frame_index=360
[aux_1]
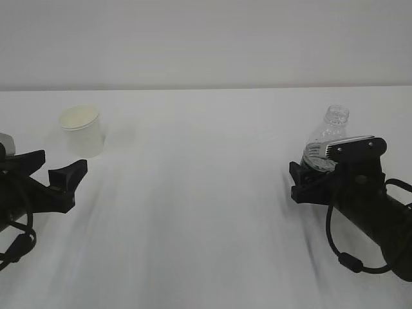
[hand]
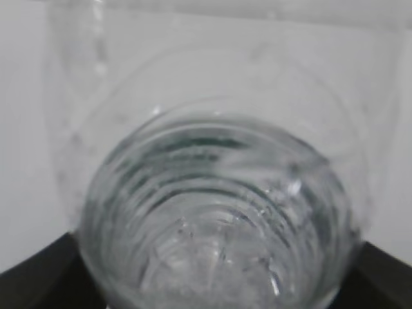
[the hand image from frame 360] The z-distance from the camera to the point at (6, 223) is 169 mm.
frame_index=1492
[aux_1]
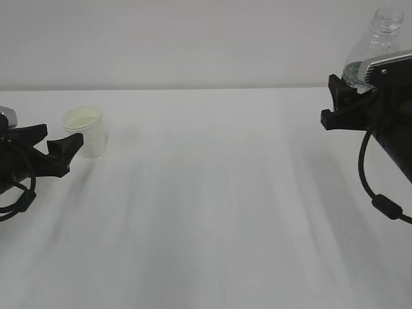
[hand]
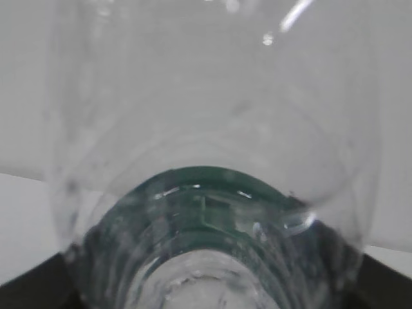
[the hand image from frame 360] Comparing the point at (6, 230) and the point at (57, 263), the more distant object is the point at (6, 230).
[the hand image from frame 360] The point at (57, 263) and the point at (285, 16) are 386 mm apart.
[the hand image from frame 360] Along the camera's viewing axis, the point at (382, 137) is 220 mm out.
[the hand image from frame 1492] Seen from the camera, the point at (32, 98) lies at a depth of 434 mm.
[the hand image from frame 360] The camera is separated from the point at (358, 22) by 373 mm.
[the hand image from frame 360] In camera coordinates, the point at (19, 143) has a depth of 215 mm.
